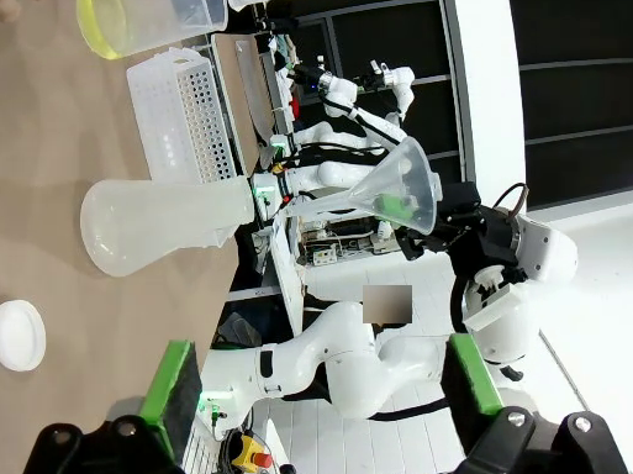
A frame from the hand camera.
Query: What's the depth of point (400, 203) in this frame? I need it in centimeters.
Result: 41.4
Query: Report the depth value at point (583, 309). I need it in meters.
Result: 3.463
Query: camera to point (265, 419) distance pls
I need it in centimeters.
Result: 125.0
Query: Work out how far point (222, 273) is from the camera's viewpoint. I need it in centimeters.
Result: 84.3
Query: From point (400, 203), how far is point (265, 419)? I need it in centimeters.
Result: 104.0
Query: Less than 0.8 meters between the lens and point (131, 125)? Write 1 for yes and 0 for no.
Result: 1
